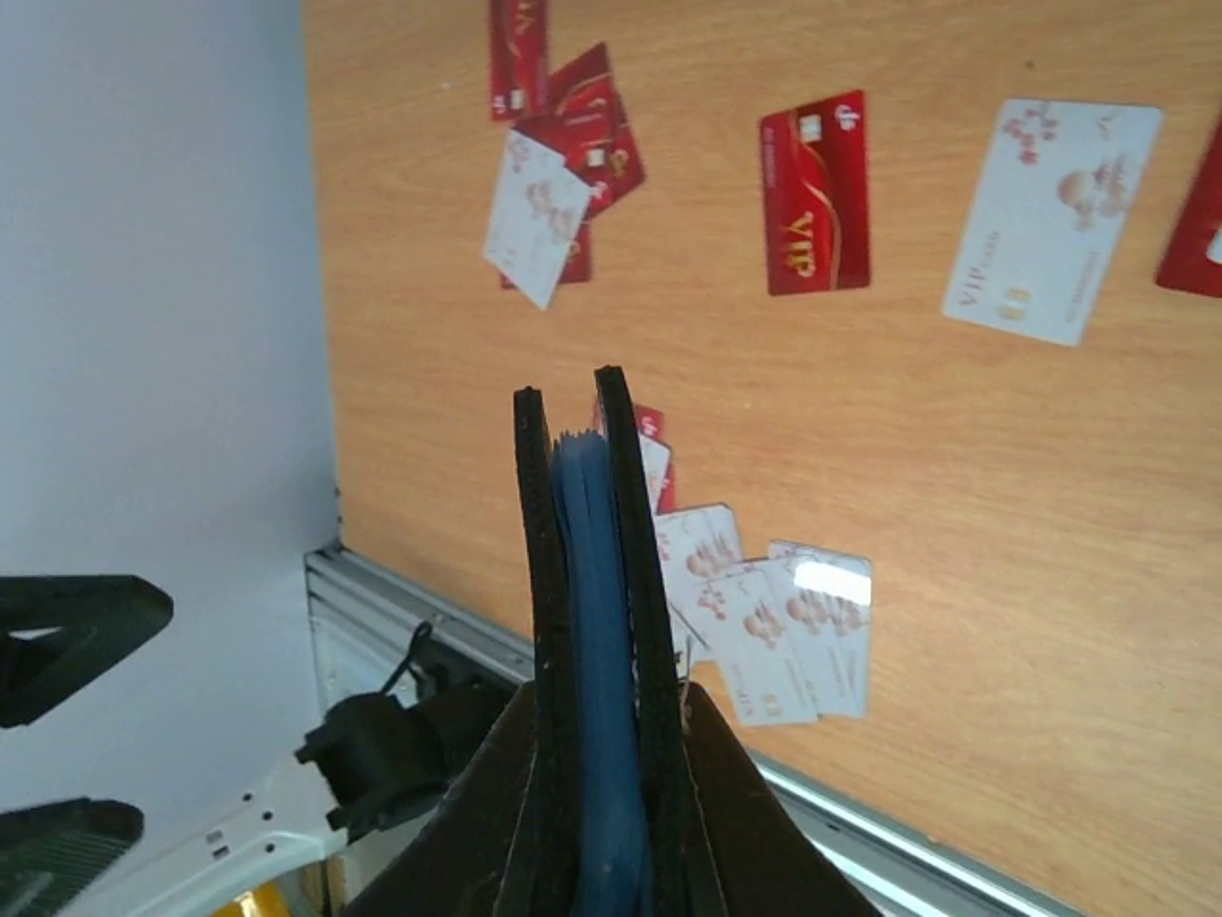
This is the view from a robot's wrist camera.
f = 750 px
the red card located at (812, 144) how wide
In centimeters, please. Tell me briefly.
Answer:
Just about 4.9 centimeters.
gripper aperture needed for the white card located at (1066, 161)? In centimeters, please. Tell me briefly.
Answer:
It measures about 5.4 centimeters.
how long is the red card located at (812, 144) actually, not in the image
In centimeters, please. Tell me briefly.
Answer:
Around 8.5 centimeters, longest side.
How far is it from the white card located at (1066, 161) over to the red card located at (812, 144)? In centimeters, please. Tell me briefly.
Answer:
~10.7 centimeters
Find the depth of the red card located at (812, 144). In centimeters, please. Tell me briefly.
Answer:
It's roughly 34.4 centimeters from the lens.
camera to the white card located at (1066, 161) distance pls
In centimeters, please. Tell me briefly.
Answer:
About 27.8 centimeters from the camera.
